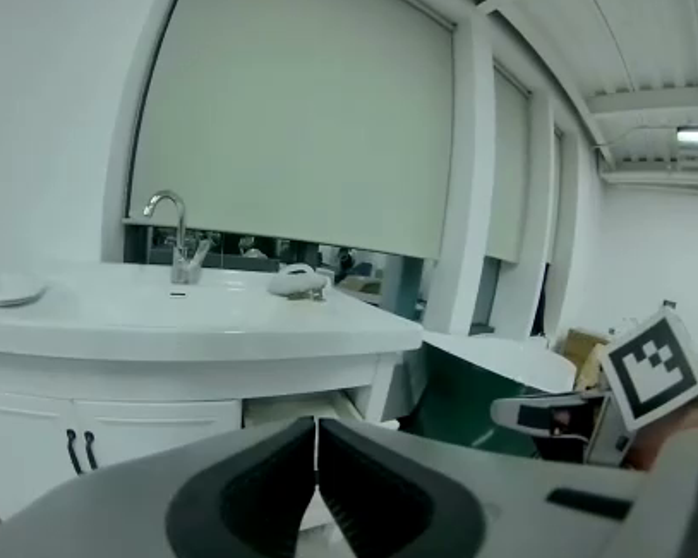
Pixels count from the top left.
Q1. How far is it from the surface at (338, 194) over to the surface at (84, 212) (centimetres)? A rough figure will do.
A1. 99

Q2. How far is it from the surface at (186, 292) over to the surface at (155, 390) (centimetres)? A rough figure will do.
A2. 33

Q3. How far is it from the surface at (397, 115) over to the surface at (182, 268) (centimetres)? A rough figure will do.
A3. 127

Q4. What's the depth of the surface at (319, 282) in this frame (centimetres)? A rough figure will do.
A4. 80

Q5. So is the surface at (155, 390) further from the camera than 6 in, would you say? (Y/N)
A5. Y.

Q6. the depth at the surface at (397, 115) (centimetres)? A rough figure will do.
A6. 126

